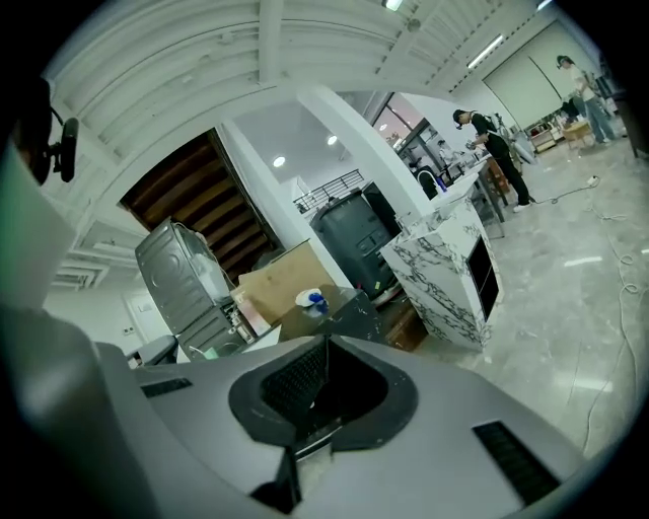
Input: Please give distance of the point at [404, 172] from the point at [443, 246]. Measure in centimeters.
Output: 91.5 cm
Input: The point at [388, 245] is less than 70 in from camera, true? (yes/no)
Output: Yes
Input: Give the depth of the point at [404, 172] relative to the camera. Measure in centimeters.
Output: 111.7 cm
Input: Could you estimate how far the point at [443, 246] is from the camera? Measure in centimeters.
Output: 54.7 cm
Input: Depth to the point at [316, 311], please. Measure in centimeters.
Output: 48.6 cm
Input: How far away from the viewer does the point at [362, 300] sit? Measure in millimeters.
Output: 402 mm
